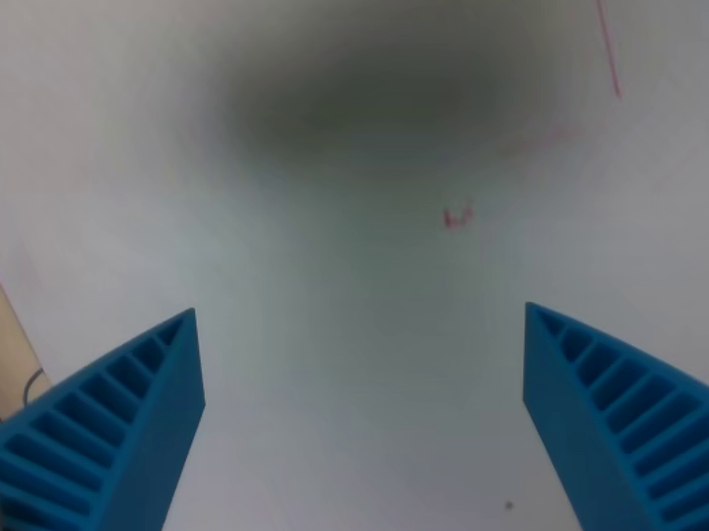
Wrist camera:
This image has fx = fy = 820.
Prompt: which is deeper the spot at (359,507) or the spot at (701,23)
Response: The spot at (359,507)

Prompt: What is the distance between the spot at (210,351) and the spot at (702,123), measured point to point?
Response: 21.7 centimeters

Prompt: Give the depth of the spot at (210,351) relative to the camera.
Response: 34.9 centimeters

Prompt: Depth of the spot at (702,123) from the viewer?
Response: 31.4 centimeters

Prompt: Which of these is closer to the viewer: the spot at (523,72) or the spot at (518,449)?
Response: The spot at (523,72)

